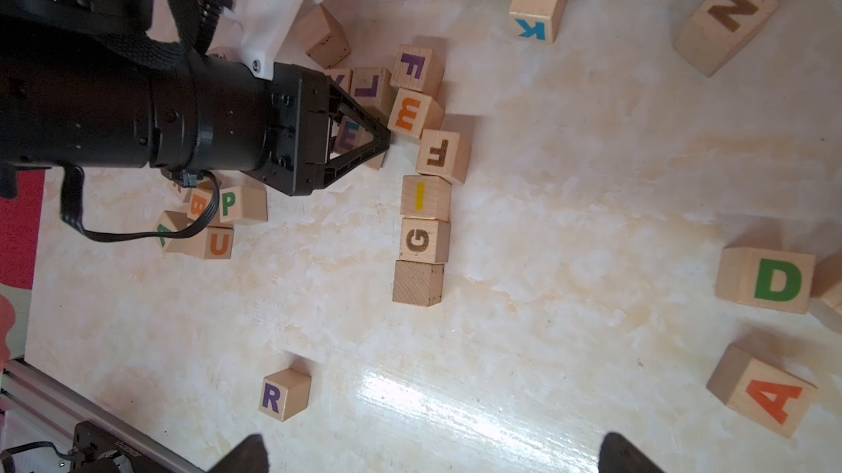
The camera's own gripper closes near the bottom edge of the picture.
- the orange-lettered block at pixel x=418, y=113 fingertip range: 22 centimetres
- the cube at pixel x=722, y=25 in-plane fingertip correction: Right: 16 centimetres, then up: 11 centimetres
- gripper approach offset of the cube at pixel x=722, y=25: 16 centimetres
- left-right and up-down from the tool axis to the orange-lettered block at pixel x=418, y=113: Left: 1 centimetre, then up: 7 centimetres
